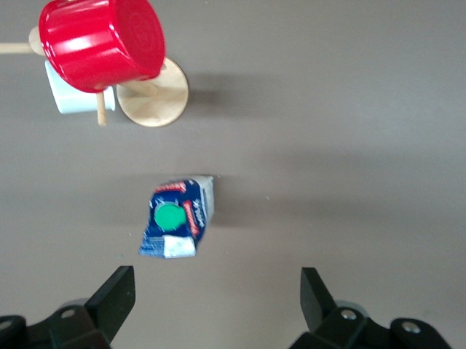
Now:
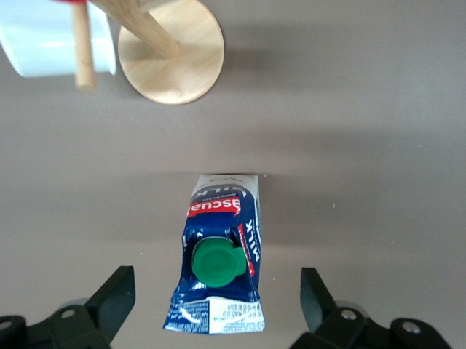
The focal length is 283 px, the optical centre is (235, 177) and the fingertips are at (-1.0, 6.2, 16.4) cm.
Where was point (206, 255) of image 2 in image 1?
[163, 212]
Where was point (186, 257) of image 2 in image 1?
[152, 213]
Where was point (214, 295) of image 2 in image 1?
[167, 234]
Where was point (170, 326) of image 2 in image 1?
[142, 252]
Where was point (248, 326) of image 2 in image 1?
[186, 253]
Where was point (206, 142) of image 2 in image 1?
[176, 153]
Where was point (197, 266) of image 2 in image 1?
[157, 218]
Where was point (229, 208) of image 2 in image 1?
[178, 188]
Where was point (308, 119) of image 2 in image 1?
[247, 137]
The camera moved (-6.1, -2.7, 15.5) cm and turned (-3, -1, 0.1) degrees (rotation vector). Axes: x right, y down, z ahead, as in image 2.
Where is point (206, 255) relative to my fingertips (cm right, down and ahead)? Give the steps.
In image 1: (163, 212)
Lens distortion: small
With the camera's turn undone = (163, 212) rotated by (3, 1, -0.1) degrees = (169, 197)
Disparity in y = 197 - 255 = -58 px
Pixels from centre = 197 - 177 = 20 px
Depth = (focal length * move down - pixels from centre * move ahead) / disparity = (283 * (-2.7) - 20 * 15.5) / (-58) = (-764.1 - 310) / (-58) = -1074.1 / (-58) = 18.5 cm
Right of the camera = (x - centre x) * depth / focal length = (206 - 235) * 18.5 / 283 = -1.9 cm
Down from the camera = (y - centre y) * depth / focal length = (255 - 177) * 18.5 / 283 = 5.1 cm
From the fingertips = (right, down, depth) - fingertips = (-1.9, 5.1, 18.5) - (-1.0, 6.2, 16.4) = (-0.9, -1.1, 2.1) cm
Between the fingers? no
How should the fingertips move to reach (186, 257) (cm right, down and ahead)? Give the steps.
In image 1: (152, 213)
Lens distortion: small
With the camera's turn undone = (152, 213) rotated by (3, 1, -0.1) degrees = (158, 198)
Disparity in y = 198 - 257 = -59 px
Pixels from centre = 198 - 177 = 21 px
Depth = (focal length * move down - pixels from centre * move ahead) / disparity = (283 * (-2.7) - 21 * 15.5) / (-59) = (-764.1 - 325.5) / (-59) = -1089.6 / (-59) = 18.5 cm
Right of the camera = (x - centre x) * depth / focal length = (186 - 235) * 18.5 / 283 = -3.2 cm
Down from the camera = (y - centre y) * depth / focal length = (257 - 177) * 18.5 / 283 = 5.2 cm
From the fingertips = (right, down, depth) - fingertips = (-3.2, 5.2, 18.5) - (-1.0, 6.2, 16.4) = (-2.2, -1.0, 2.1) cm
Between the fingers? no
